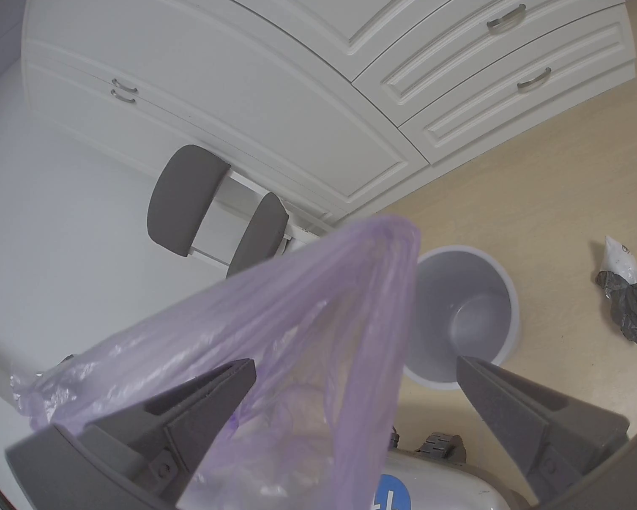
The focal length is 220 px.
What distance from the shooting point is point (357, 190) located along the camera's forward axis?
80.2 centimetres

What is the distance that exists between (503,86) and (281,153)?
0.69 metres

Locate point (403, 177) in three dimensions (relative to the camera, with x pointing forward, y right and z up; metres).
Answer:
(0.709, 0.293, 0.274)

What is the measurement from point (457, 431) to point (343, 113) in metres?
0.86

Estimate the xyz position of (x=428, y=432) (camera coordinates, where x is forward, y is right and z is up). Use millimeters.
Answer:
(410, 258, -448)

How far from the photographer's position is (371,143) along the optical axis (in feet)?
2.00

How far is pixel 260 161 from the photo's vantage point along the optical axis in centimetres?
73.6

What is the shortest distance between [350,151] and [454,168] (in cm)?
36.4

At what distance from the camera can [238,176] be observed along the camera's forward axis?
29.27 inches

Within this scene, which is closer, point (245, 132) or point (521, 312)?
point (521, 312)

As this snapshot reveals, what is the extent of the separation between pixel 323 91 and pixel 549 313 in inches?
29.39

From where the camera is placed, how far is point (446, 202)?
624mm

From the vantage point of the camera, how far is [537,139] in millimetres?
391

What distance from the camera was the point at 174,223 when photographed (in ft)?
2.37

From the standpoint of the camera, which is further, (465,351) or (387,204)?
(387,204)

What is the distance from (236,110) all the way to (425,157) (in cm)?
60.1

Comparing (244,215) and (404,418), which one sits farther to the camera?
(244,215)

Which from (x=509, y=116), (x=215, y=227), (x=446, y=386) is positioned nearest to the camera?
(x=446, y=386)

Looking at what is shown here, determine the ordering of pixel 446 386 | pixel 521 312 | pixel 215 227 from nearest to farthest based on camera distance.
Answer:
pixel 446 386, pixel 521 312, pixel 215 227

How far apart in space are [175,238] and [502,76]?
1.12 m

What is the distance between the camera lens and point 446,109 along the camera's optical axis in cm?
45.4

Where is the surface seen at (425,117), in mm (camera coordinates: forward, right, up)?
(493, 282, 381)

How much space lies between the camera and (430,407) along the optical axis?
0.44m
